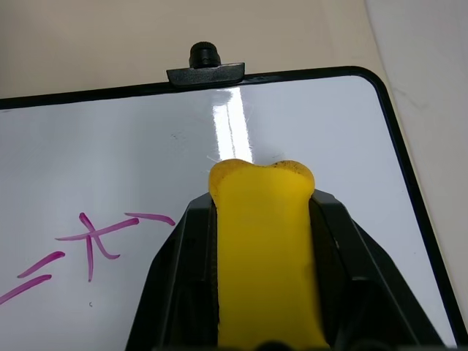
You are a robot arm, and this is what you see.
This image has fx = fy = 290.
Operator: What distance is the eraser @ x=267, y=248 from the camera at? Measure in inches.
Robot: Roughly 2.9 inches from the viewpoint.
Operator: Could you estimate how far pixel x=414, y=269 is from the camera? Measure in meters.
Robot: 0.103 meters or so.
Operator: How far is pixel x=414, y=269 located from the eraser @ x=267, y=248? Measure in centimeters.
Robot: It comes to 6.5 centimeters.
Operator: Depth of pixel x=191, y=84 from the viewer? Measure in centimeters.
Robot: About 11.6 centimeters.
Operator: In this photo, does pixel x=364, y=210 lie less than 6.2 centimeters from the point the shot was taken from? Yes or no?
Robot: no
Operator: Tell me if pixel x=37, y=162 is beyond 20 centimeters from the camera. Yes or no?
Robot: no
